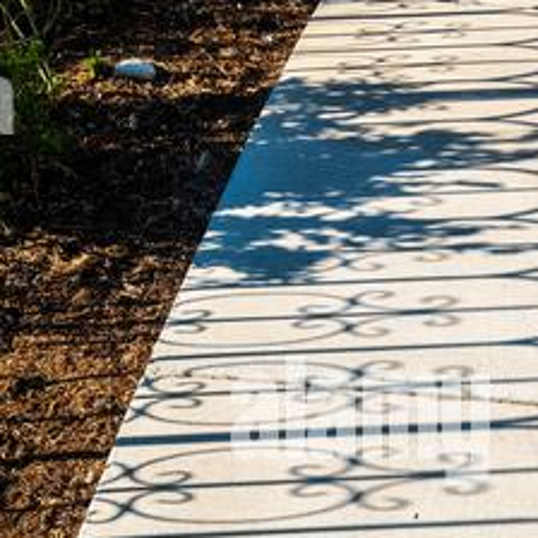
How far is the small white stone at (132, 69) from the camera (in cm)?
758.2
